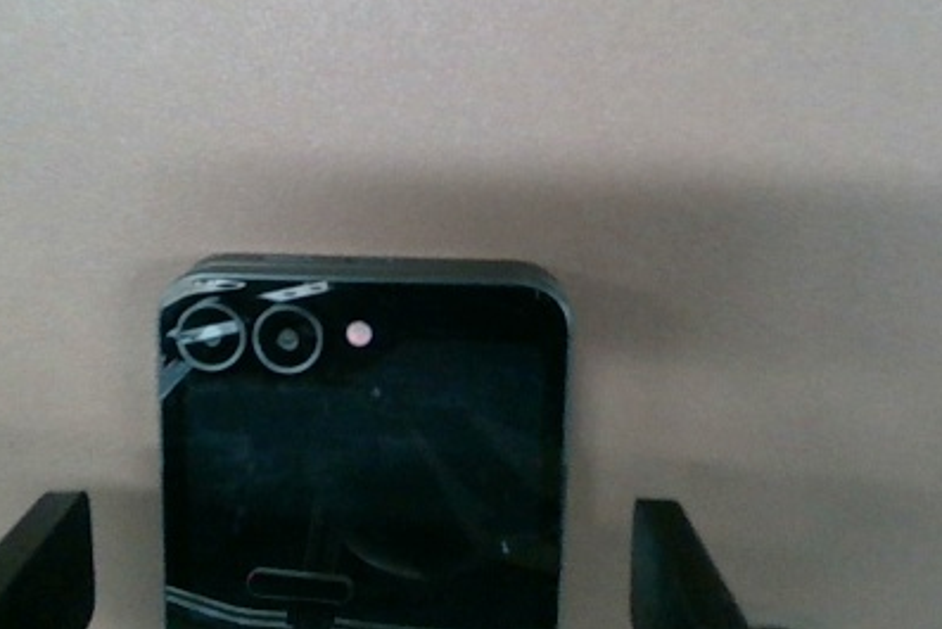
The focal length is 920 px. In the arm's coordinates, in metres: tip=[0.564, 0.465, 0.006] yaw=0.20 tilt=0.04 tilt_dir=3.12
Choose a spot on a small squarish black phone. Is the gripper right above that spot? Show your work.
Small squarish black phone: pixel (366, 494)
Spot straight below the gripper: (370, 521)
Offset right in the picture: about 0.000 m
Offset up in the picture: about 0.006 m
Picture right, in the arm's axes = (cos(yaw), sin(yaw)) = (cos(0.20), sin(0.20)) = (0.980, 0.199)
Picture up, in the arm's axes = (-sin(yaw), cos(yaw)) = (-0.199, 0.980)
Move = offset right * picture right + offset up * picture up = 0.000 * (0.980, 0.199) + 0.006 * (-0.199, 0.980) = (-0.001, 0.006) m
Goal = tip + move = (0.564, 0.465) + (-0.001, 0.006) = (0.563, 0.471) m
Length of the move = sqrt((-0.001)^2 + 0.006^2) = 0.006 m
Lined up (within 0.02 m)? 0.006 < 0.02, so yes
